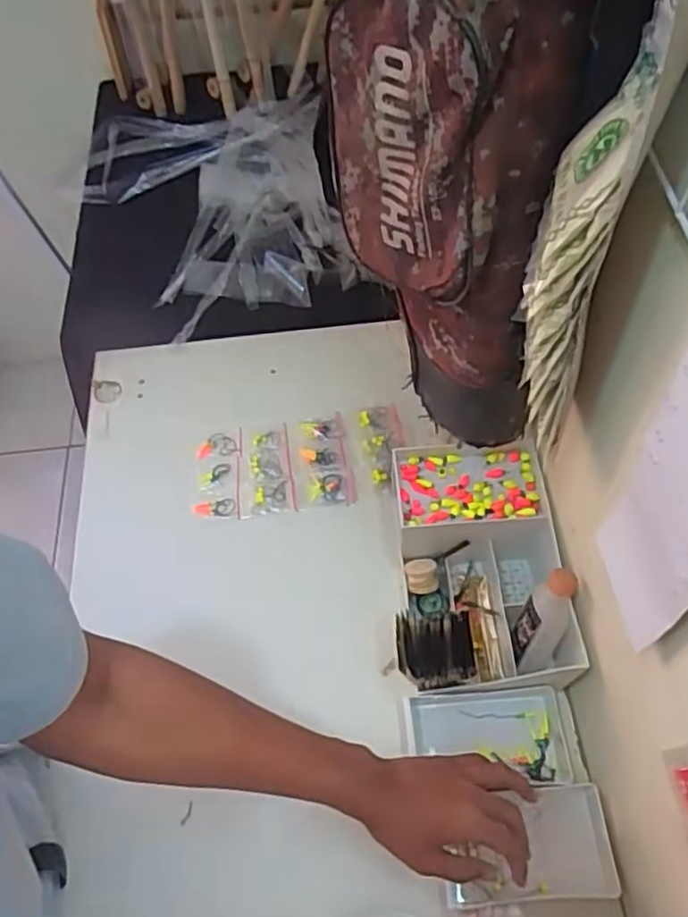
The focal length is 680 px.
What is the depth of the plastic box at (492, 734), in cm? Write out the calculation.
Edges: (405, 739), (565, 729)
Real size ≈ 15.2 cm
Size in pixels = √((565 - 405)² + (739 - 729)²) = 160 px
Distance = focal length × real size / size in pixels = 680 × 15.2 / 160 = 64.6 cm
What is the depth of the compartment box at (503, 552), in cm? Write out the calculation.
Edges: (451, 444), (511, 687)
Real size ≈ 24.8 cm
Size in pixels = √((511 - 451)² + (687 - 444)²) = 250 px
Distance = focal length × real size / size in pixels = 680 × 24.8 / 250 = 67.5 cm
